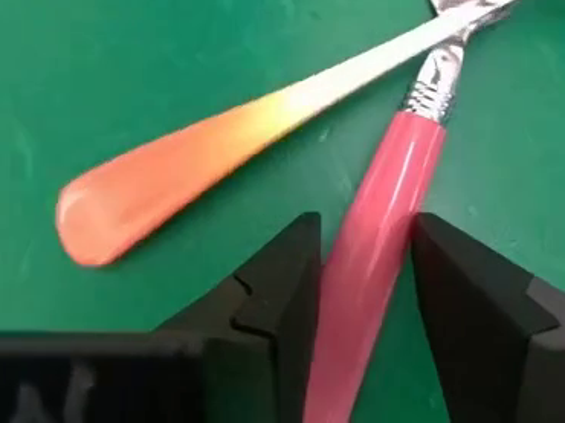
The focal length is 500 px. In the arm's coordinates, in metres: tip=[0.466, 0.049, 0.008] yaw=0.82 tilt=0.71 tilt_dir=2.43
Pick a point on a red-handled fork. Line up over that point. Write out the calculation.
Red-handled fork: at (384, 193)
Where the gripper would land: (368, 235)
Error right in the picture ≈ 0.004 m
Error up in the picture ≈ 0.009 m
Picture right, in the arm's axes = (cos(yaw), sin(yaw)) = (cos(0.82), sin(0.82)) = (0.682, 0.731)
Picture up, in the arm's axes = (-sin(yaw), cos(yaw)) = (-0.731, 0.682)
Move = error right × picture right + error up × picture up = 0.004 × (0.682, 0.731) + 0.009 × (-0.731, 0.682) = (-0.004, 0.009) m
New position = tip + move = (0.466, 0.049) + (-0.004, 0.009) = (0.462, 0.058) m
Length of the move = √((-0.004)² + 0.009²) = 0.010 m
Already lined up (within 0.02 m)? 0.010 < 0.02, so yes
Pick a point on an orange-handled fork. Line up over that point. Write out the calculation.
Orange-handled fork: at (164, 171)
Where the gripper would land: (368, 235)
Error right in the picture ≈ -0.045 m
Error up in the picture ≈ 0.013 m
Picture right, in the arm's axes = (cos(yaw), sin(yaw)) = (cos(0.82), sin(0.82)) = (0.682, 0.731)
Picture up, in the arm's axes = (-sin(yaw), cos(yaw)) = (-0.731, 0.682)
Move = error right × picture right + error up × picture up = -0.045 × (0.682, 0.731) + 0.013 × (-0.731, 0.682) = (-0.040, -0.024) m
New position = tip + move = (0.466, 0.049) + (-0.040, -0.024) = (0.426, 0.025) m
Length of the move = √((-0.040)² + (-0.024)²) = 0.047 m
Already lined up (within 0.02 m)? 0.047 ≥ 0.02, so no
